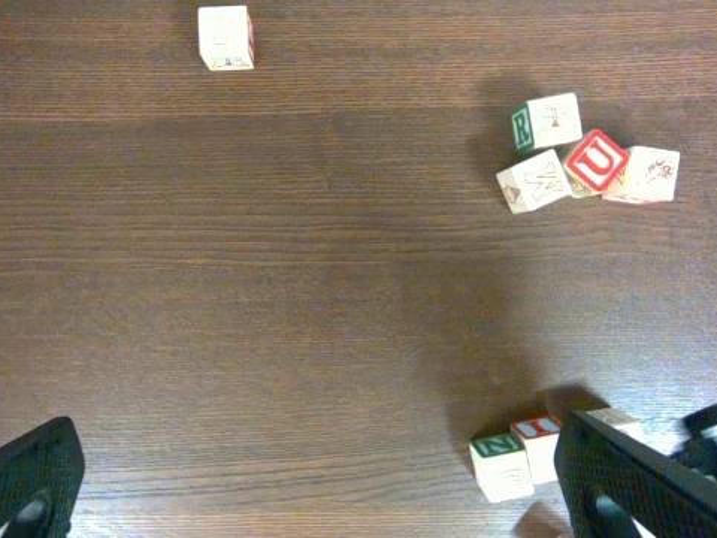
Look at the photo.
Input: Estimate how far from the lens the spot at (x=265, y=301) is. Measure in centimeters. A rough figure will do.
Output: 33 centimeters.
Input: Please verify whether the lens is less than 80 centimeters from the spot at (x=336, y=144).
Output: Yep.
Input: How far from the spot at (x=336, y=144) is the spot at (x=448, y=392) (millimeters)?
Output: 190 millimeters.
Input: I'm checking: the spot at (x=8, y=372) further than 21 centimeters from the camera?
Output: Yep.
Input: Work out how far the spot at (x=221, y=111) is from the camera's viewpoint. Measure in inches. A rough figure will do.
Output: 13 inches.
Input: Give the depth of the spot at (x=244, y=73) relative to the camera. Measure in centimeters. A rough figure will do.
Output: 33 centimeters.
